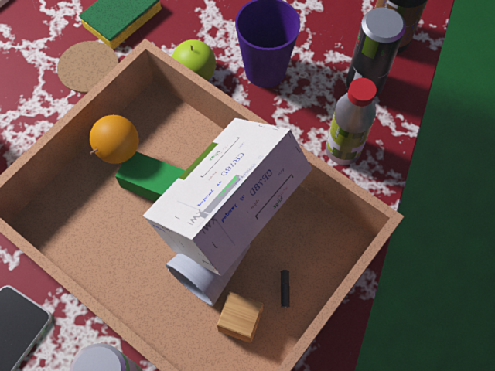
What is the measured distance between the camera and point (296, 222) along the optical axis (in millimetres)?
757

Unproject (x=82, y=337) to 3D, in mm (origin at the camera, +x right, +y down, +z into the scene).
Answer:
(-194, 179, 702)

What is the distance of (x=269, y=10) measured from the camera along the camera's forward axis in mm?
789

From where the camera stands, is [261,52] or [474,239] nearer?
[261,52]

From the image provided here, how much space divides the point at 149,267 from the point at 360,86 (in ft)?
1.083

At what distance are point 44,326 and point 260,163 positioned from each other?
0.321 meters

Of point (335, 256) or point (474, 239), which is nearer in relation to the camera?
point (335, 256)

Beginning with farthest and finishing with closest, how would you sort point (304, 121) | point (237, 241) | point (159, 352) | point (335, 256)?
point (304, 121)
point (335, 256)
point (159, 352)
point (237, 241)

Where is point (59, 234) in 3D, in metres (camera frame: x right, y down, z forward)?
(-0.235, 0.062, 0.750)

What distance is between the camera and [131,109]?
2.701 feet

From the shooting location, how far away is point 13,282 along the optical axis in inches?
28.67

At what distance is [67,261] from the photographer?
73.6 cm

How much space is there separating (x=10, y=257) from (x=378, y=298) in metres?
1.102

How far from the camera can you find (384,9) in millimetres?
729

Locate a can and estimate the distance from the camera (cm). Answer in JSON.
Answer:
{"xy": [377, 46], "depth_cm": 72.3}

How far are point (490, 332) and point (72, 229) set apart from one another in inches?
48.55

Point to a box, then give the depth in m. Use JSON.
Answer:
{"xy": [230, 193], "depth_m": 0.619}

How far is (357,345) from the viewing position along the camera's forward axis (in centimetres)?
69.9

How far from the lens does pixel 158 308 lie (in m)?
0.713
